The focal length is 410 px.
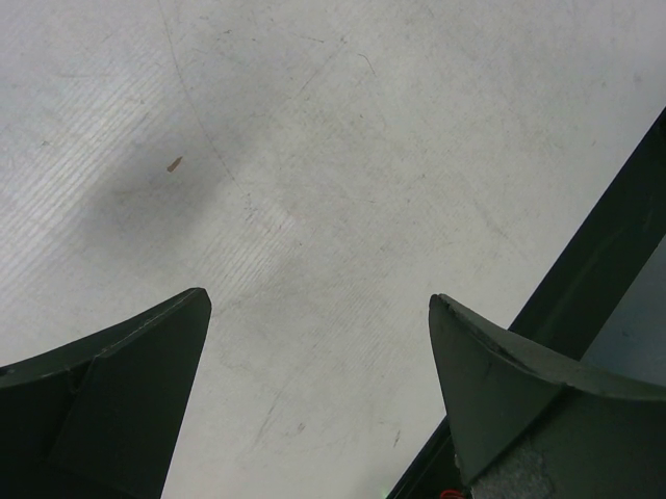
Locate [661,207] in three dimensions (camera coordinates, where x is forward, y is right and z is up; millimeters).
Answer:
(495, 404, 57)

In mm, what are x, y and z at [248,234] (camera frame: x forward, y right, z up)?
(289, -58, 14)

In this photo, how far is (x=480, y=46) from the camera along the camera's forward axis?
33.7cm

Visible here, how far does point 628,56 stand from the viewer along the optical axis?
41.3cm

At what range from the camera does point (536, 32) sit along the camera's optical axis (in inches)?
14.09

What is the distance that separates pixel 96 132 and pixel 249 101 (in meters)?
0.095

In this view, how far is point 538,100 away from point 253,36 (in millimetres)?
268

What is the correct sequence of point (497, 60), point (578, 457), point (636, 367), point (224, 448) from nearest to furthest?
point (578, 457)
point (224, 448)
point (497, 60)
point (636, 367)

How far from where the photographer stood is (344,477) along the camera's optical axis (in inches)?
14.78

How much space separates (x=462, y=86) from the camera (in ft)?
1.109

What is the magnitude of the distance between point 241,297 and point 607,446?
263mm

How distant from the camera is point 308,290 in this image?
0.319 m

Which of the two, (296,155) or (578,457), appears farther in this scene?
(296,155)

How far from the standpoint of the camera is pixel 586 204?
1.430 ft

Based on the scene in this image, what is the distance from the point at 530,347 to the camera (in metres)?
0.095

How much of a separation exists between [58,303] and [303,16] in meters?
0.243

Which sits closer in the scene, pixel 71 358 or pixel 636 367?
pixel 71 358

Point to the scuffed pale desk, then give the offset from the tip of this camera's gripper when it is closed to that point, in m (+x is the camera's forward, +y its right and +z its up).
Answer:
[312, 136], offset (0.145, -0.008, 0.102)
